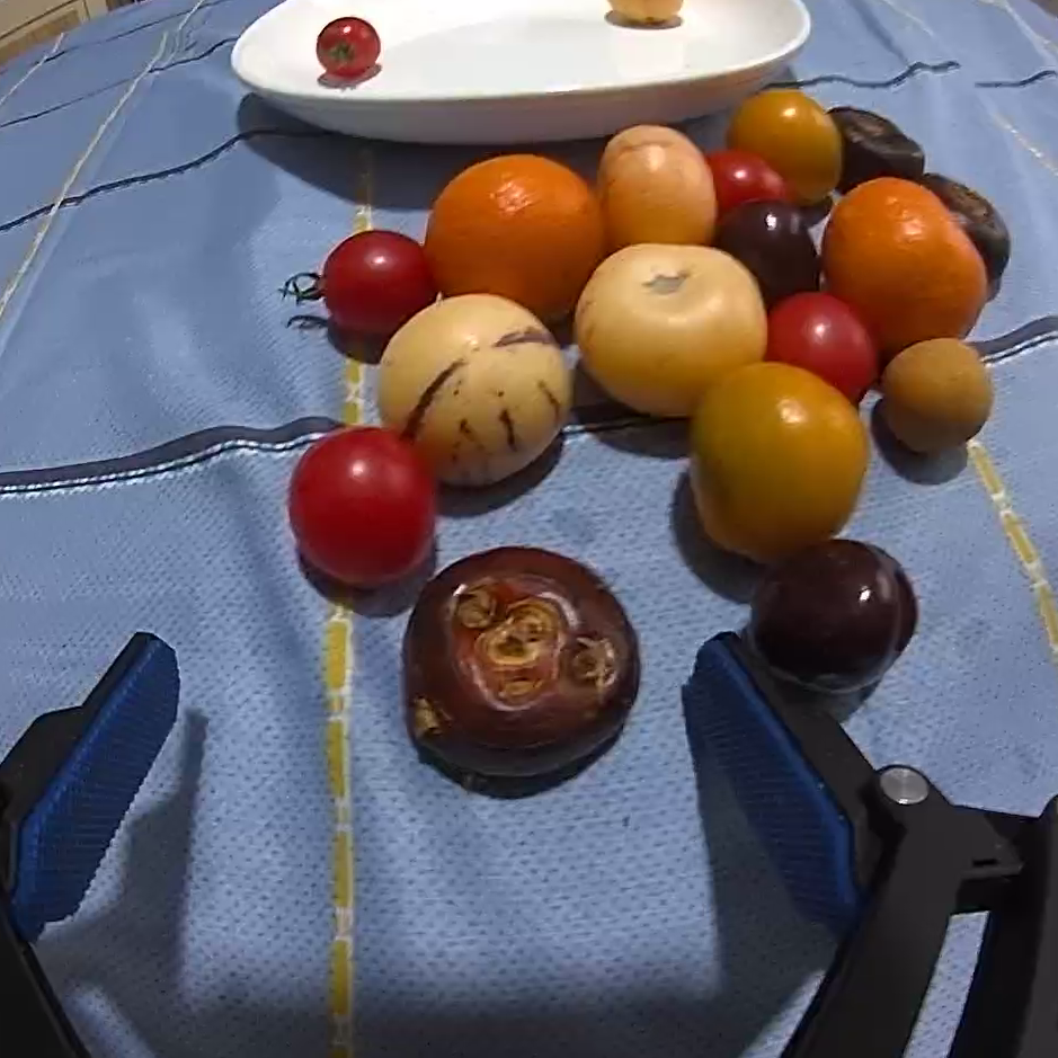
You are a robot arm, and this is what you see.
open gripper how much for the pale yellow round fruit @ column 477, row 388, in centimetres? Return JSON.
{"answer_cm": 3.9}

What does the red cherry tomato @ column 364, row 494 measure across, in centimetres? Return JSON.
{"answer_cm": 2.8}

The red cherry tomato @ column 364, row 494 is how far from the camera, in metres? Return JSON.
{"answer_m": 0.125}

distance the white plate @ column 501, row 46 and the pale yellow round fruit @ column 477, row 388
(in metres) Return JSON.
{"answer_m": 0.236}

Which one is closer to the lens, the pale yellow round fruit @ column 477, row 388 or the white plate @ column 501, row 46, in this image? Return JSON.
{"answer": "pale yellow round fruit"}

